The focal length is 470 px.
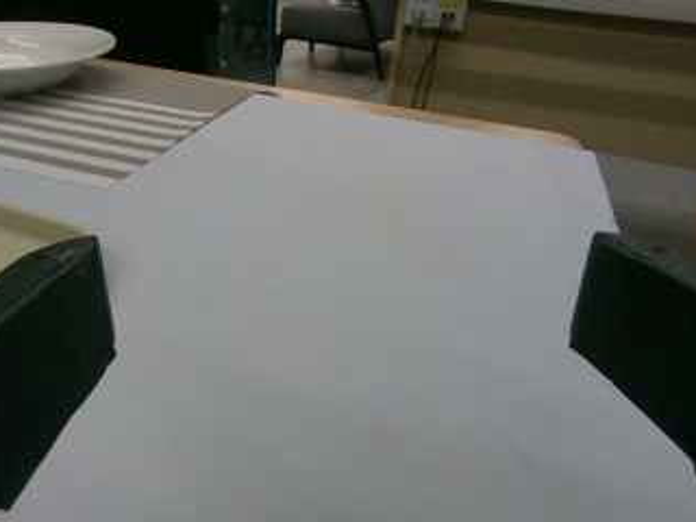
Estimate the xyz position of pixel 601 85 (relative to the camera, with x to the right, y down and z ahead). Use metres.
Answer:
(0.649, -0.451, 1.268)

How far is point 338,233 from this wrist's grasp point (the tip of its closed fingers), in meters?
0.143

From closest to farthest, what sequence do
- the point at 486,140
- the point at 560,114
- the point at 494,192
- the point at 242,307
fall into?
the point at 242,307 → the point at 494,192 → the point at 486,140 → the point at 560,114

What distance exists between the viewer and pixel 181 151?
12.83 inches

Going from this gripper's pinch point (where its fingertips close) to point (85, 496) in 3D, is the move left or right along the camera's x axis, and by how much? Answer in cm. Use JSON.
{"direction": "left", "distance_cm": 7.3}

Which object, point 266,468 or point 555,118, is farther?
point 555,118

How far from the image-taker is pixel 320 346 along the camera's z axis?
184 mm

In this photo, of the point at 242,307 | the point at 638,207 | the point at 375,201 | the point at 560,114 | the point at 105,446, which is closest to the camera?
the point at 105,446

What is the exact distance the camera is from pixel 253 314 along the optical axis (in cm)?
19.6

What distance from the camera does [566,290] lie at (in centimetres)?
22.8

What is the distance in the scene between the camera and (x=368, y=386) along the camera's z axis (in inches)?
6.70

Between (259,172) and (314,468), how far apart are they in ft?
0.687

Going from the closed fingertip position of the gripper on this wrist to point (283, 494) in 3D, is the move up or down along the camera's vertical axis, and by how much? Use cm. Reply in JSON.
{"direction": "down", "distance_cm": 6.0}

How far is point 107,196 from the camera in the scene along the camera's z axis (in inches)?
10.41

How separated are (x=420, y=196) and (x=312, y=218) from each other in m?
0.074

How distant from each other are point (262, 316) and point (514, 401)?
0.100 meters

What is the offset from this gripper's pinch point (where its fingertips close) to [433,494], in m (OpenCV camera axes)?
(0.025, 0.061, 0.026)

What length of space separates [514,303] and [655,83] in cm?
131.3

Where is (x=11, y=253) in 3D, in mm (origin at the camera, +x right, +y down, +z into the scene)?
(-156, -4, 206)

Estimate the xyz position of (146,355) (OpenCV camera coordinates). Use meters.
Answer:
(-0.076, 0.036, 0.171)

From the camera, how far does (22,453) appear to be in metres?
0.062

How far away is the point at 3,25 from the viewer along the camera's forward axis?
47.1 cm

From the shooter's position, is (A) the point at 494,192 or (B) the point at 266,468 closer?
(B) the point at 266,468

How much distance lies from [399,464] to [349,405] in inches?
1.01

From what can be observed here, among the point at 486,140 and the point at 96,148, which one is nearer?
the point at 96,148

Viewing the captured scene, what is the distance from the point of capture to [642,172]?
2.081 meters

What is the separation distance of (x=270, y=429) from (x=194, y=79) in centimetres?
41.9
